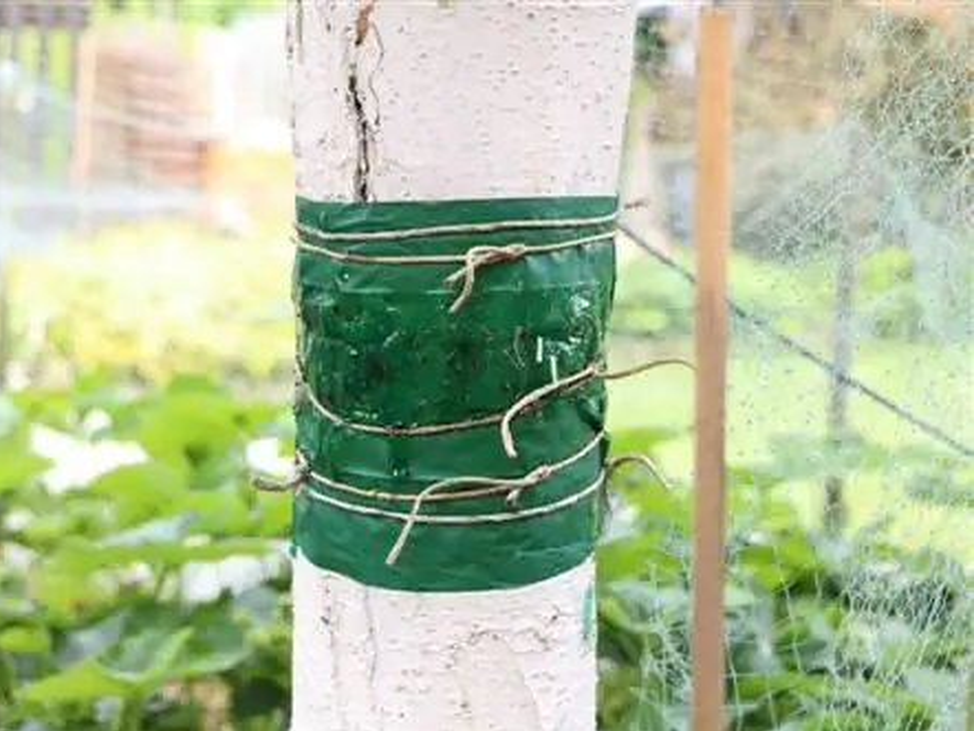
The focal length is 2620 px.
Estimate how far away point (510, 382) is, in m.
1.255
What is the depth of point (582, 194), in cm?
126.6
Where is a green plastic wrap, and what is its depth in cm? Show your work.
Location: (444, 384)
Endpoints: (435, 591), (466, 203)
Size in the image = √((466 - 435)² + (591 - 203)²) = 389 px
Physical size ≈ 18.7 cm
Distance = focal length × physical size / size in the image = 2620 × 18.7 / 389 = 125.9 cm
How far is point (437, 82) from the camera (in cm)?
123.6
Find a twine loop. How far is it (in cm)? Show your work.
Location: (461, 260)
Endpoints: (300, 249), (613, 238)
Size in the image = √((613 - 300)² + (249 - 238)²) = 313 px
Physical size ≈ 14.7 cm
Distance = focal length × physical size / size in the image = 2620 × 14.7 / 313 = 123.0 cm
